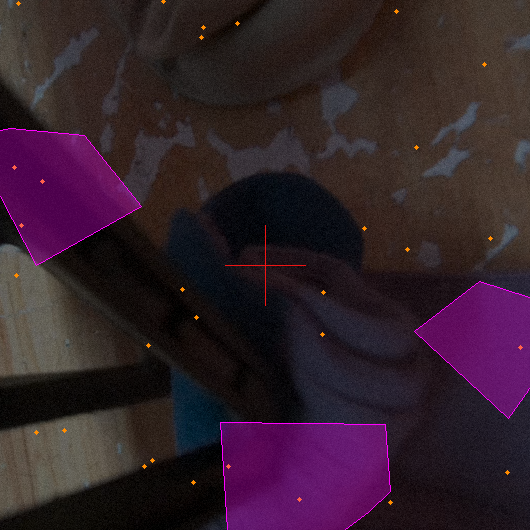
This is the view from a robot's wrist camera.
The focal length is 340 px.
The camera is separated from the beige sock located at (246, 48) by 9 centimetres.
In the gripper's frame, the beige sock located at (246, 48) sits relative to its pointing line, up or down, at 10 centimetres up.
